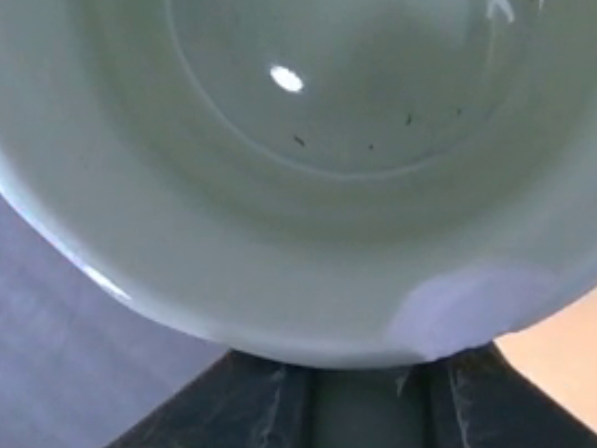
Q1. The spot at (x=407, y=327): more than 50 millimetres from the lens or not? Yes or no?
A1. yes

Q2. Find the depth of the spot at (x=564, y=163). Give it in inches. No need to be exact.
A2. 4

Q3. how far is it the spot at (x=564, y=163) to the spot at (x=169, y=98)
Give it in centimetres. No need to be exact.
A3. 5

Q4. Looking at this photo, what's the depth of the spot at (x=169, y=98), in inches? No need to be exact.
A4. 5

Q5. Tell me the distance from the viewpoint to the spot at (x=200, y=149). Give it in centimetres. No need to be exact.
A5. 13

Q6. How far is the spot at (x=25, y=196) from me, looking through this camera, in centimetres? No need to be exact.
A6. 10

